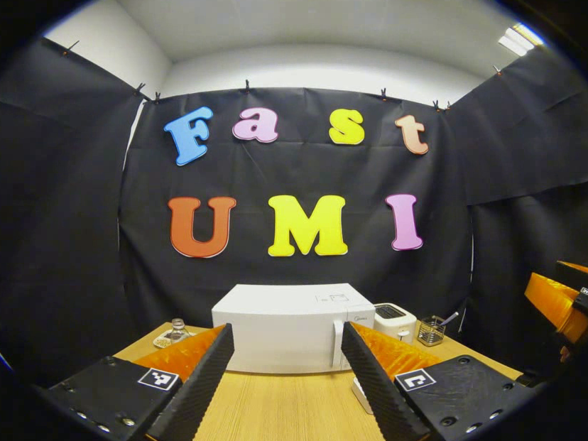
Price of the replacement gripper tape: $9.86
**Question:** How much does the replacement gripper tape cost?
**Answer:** $9.86

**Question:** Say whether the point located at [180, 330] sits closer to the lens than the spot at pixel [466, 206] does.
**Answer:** Yep.

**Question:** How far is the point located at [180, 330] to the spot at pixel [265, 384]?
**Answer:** roughly 26.8 centimetres

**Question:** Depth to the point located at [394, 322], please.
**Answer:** I'd estimate 54.5 centimetres.

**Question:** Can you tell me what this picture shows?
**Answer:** A gripper's two jaws reach over a wooden table holding a white boxy appliance and a few smaller items, with a black curtain behind bearing colourful letters that spell "Fast UMI".

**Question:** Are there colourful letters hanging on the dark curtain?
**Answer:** Yes, there are colourful letters on the dark curtain.

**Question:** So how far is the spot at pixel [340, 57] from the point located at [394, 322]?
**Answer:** 196.9 centimetres

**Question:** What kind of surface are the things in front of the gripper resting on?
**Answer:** They are resting on a light wooden tabletop.

